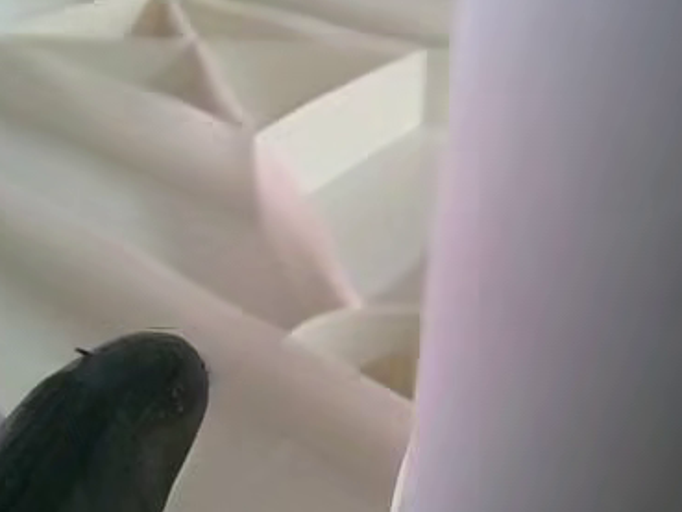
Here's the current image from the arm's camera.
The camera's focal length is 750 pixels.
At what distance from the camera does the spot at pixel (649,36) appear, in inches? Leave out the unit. 1.5
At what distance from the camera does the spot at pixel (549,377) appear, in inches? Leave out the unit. 2.3
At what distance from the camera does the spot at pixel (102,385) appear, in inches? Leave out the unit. 3.2
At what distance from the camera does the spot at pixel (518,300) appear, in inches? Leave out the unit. 2.1
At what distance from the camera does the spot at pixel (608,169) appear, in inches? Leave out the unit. 1.7
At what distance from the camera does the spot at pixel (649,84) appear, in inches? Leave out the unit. 1.6
